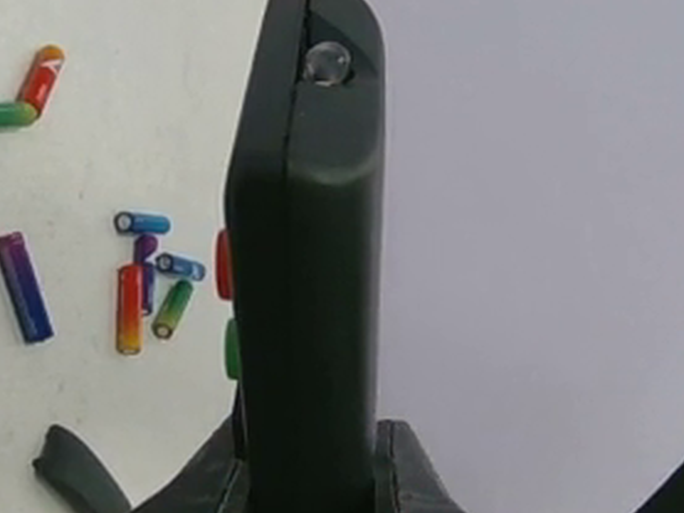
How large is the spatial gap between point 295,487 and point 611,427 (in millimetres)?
734

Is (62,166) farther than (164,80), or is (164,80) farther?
(164,80)

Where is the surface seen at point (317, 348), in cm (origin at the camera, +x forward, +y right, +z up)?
(9.3, -0.2, -0.9)

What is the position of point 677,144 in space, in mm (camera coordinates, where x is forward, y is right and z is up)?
(780, 269, 89)

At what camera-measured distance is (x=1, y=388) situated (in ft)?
1.162

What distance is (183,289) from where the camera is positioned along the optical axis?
1.679 ft

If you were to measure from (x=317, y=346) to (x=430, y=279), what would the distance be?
73.9 cm

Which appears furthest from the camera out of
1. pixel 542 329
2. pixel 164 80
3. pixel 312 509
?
pixel 542 329

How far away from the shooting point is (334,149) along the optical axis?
86 millimetres

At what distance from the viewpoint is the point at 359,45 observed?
10.4 centimetres

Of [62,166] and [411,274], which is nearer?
[62,166]

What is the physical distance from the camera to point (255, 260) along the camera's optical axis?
87 mm

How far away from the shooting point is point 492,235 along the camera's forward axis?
2.674 feet

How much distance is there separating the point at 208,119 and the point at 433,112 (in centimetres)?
26.5

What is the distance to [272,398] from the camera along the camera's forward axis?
0.316 ft

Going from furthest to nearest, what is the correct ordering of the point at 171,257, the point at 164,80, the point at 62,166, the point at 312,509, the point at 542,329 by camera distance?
the point at 542,329 → the point at 164,80 → the point at 171,257 → the point at 62,166 → the point at 312,509

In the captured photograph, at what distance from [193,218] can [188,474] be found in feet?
1.506

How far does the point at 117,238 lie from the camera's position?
0.470 metres

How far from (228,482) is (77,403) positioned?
310 millimetres

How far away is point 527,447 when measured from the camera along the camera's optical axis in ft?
2.647

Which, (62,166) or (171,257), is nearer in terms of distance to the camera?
(62,166)

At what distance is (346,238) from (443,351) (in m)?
0.747

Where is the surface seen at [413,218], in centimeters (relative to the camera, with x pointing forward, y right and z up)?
(83.2, 6.1, 3.2)
